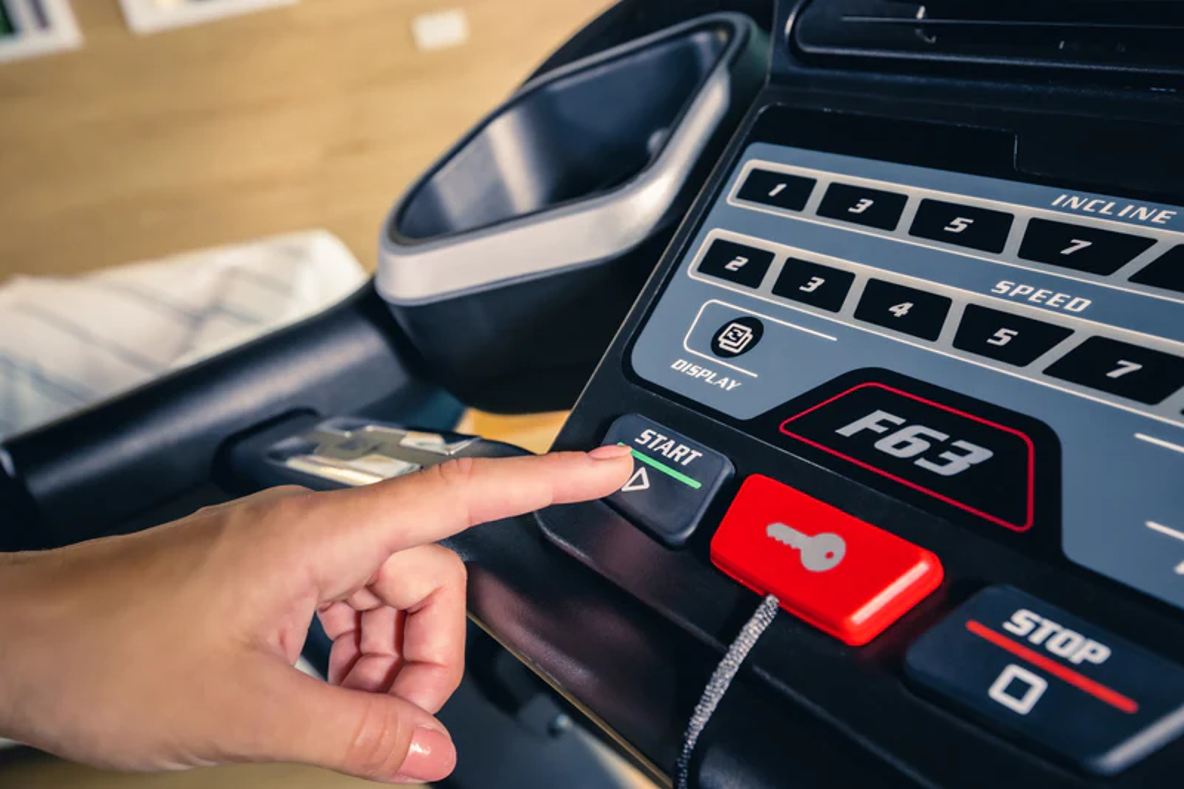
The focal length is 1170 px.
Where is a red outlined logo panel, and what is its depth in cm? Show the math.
Location: (927, 446)
Edge pixels: (799, 407), (1036, 487)
Apparent size = √((1036 - 799)² + (487 - 407)²) = 250 px
Actual size ≈ 6.1 cm
Depth = focal length × actual size / apparent size = 1170 × 6.1 / 250 = 28.5 cm
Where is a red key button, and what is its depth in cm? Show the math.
Location: (822, 561)
Edge pixels: (724, 520), (919, 600)
Apparent size = √((919 - 724)² + (600 - 520)²) = 211 px
Actual size ≈ 4.9 cm
Depth = focal length × actual size / apparent size = 1170 × 4.9 / 211 = 27.2 cm
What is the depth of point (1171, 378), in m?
0.263
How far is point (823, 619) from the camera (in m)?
0.264
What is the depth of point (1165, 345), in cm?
26.6
